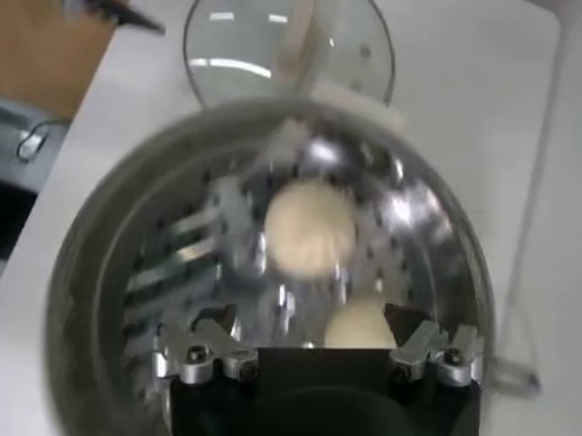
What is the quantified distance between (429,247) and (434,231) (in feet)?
0.08

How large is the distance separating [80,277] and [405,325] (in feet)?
0.69

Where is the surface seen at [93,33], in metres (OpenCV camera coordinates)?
(-0.642, -0.597, 1.256)

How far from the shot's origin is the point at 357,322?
292 mm

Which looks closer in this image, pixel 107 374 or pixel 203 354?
pixel 203 354

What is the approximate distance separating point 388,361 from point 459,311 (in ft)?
0.53

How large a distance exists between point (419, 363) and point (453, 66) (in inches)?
20.53

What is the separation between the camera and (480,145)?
537 mm

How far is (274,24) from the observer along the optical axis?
524 mm

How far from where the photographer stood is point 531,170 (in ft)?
1.78

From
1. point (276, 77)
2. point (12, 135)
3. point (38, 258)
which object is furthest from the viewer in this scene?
point (12, 135)

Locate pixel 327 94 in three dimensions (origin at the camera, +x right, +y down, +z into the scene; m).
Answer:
(0.029, -0.097, 0.304)

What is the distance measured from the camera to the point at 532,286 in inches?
18.90

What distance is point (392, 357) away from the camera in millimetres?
149

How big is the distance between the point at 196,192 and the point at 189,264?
6.1cm

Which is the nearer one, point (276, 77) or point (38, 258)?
point (38, 258)

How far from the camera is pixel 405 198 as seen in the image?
320 millimetres

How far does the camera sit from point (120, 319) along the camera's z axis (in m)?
0.31

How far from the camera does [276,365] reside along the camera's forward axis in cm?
15.3

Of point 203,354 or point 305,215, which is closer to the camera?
point 203,354

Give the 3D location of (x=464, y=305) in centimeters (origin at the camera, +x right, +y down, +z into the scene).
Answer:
(12.7, 6.4, 28.2)

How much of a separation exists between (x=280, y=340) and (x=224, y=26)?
1.358 ft

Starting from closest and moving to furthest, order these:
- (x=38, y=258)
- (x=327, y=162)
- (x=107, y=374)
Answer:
(x=107, y=374)
(x=327, y=162)
(x=38, y=258)
